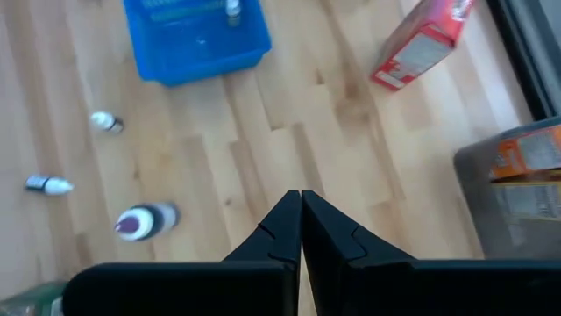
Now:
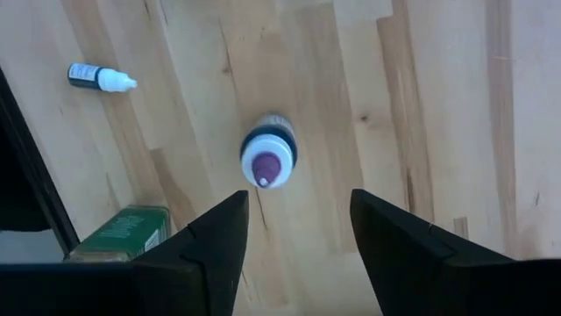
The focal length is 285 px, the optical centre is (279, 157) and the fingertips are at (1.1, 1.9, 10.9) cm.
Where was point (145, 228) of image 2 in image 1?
[53, 294]
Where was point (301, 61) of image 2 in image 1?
[184, 170]
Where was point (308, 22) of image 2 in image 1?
[189, 148]
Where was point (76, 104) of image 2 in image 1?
[26, 204]
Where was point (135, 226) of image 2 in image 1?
[48, 290]
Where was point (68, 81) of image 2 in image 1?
[24, 188]
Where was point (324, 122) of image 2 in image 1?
[201, 206]
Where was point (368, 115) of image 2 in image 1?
[231, 201]
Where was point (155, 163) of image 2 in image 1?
[77, 245]
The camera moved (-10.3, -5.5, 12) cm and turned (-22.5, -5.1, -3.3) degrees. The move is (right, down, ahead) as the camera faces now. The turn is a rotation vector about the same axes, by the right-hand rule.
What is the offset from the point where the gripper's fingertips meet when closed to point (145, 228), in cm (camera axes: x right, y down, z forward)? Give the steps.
In image 1: (53, 294)
Lens distortion: small
Corrected for the turn = (53, 294) rotated by (22.5, 5.1, 3.3) degrees = (105, 158)
Parallax in y = 158 - 228 = -70 px
Pixels from centre = 158 - 157 = 1 px
Depth = (focal length * move down - pixels from centre * move ahead) / parallax = (285 * (-5.5) - 1 * 12) / (-70) = (-1567.5 - 12) / (-70) = -1579.5 / (-70) = 22.6 cm
Right of the camera = (x - centre x) * depth / focal length = (145 - 279) * 22.6 / 285 = -10.6 cm
Down from the camera = (y - centre y) * depth / focal length = (228 - 157) * 22.6 / 285 = 5.6 cm
Offset = (right, down, depth) - fingertips = (-10.6, 5.6, 22.6) - (1.1, 1.9, 10.9) = (-11.7, 3.7, 11.7) cm
Would the fingertips close on that exact spot? no
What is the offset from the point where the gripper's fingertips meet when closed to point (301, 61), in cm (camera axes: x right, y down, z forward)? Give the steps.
In image 1: (184, 170)
Lens distortion: small
Corrected for the turn = (184, 170) rotated by (22.5, 5.1, 3.3) degrees = (209, 50)
Parallax in x = 209 - 301 = -92 px
Pixels from centre = 209 - 279 = -70 px
Depth = (focal length * move right - pixels from centre * move ahead) / parallax = (285 * (-10.3) - (-70) * 12) / (-92) = (-2935.5 - (-840)) / (-92) = -2095.5 / (-92) = 22.8 cm
Right of the camera = (x - centre x) * depth / focal length = (301 - 279) * 22.8 / 285 = 1.8 cm
Down from the camera = (y - centre y) * depth / focal length = (61 - 157) * 22.8 / 285 = -7.7 cm
Offset = (right, down, depth) - fingertips = (1.8, -7.7, 22.8) - (1.1, 1.9, 10.9) = (0.7, -9.6, 11.9) cm
Would the fingertips close on that exact spot? no
